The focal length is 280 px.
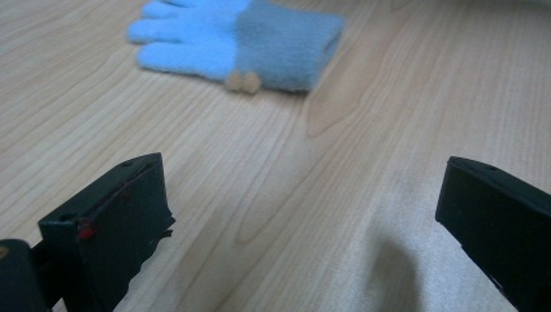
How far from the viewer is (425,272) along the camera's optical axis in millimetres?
99

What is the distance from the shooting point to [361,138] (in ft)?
0.435

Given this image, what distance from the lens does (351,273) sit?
99 millimetres

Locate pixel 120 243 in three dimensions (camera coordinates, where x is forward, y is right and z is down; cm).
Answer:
(6.7, -3.7, 2.1)

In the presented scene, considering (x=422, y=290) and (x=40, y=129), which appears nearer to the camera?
(x=422, y=290)

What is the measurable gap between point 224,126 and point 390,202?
0.082 meters

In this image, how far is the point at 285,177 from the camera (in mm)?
121

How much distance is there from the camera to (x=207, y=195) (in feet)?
0.381

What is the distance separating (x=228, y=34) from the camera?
15.6 centimetres

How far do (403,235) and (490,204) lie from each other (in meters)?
0.043

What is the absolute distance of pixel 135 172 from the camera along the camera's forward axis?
7.6cm

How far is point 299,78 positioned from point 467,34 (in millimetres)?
128

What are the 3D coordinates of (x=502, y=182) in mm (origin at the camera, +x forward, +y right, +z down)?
(67, 55, 6)

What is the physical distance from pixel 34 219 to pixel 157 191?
6.8cm

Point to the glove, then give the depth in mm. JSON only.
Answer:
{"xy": [241, 42], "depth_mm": 152}

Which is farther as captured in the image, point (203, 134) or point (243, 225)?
point (203, 134)

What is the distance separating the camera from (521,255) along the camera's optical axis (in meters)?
0.061

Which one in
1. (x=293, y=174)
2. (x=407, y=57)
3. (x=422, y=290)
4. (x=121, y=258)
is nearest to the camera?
(x=121, y=258)
